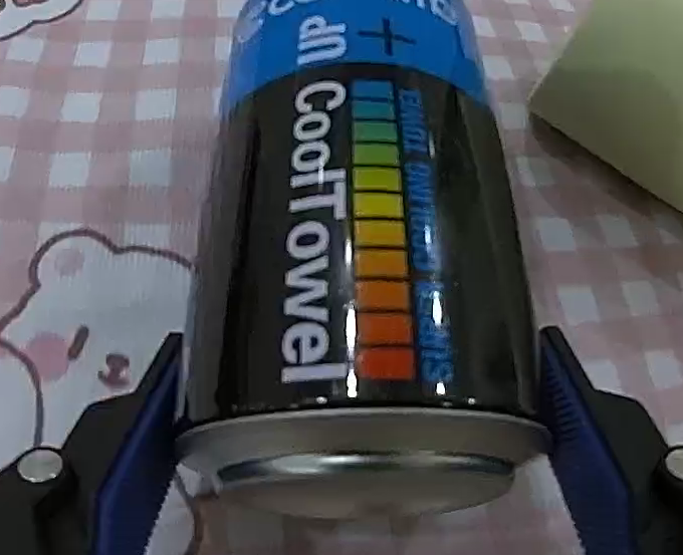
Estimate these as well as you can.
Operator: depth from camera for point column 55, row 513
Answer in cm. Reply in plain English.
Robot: About 7.4 centimetres from the camera.
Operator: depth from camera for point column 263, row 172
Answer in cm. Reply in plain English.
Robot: About 10.6 centimetres from the camera.
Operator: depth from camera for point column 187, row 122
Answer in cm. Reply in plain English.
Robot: About 17.8 centimetres from the camera.
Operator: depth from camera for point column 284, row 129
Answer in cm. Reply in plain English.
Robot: About 10.8 centimetres from the camera.
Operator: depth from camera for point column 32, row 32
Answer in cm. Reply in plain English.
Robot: About 18.4 centimetres from the camera.
